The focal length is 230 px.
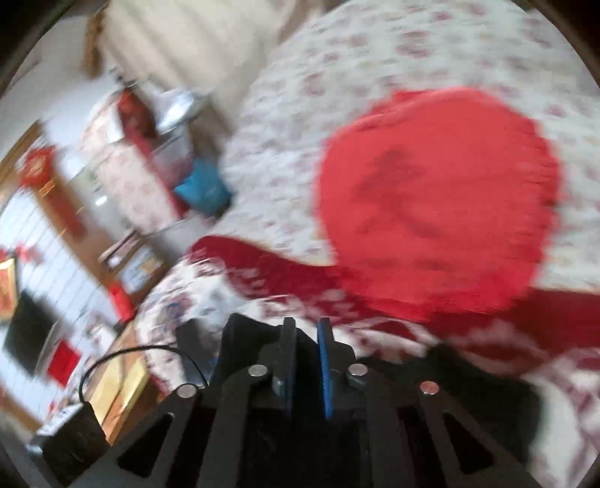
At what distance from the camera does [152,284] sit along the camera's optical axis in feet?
4.025

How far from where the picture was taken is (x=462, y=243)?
0.710 ft

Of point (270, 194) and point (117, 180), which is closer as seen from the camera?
point (270, 194)

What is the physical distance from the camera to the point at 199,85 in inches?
30.17

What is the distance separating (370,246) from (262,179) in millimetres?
472

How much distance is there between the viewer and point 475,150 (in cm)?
18.2

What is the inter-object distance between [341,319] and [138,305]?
1414mm

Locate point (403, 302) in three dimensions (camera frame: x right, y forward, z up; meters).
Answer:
(0.136, 0.285, -0.048)

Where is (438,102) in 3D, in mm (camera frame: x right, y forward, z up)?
(175, 200, 208)

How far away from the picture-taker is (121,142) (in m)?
0.880

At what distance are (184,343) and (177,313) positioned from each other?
0.296 feet

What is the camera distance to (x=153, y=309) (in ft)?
1.858

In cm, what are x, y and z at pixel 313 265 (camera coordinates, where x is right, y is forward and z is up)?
(2.5, 50.1, 0.1)

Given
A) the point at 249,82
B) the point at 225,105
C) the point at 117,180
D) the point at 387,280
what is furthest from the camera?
the point at 117,180

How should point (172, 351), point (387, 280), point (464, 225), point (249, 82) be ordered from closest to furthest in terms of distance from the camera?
point (464, 225) < point (387, 280) < point (172, 351) < point (249, 82)

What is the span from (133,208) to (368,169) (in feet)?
5.009

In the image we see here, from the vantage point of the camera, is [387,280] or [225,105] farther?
[225,105]

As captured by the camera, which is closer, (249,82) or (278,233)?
(278,233)

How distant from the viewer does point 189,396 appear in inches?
2.39

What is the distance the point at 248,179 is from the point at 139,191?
0.962m

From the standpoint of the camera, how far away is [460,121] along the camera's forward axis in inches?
7.33

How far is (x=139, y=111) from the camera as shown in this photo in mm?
752

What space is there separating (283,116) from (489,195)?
20.07 inches
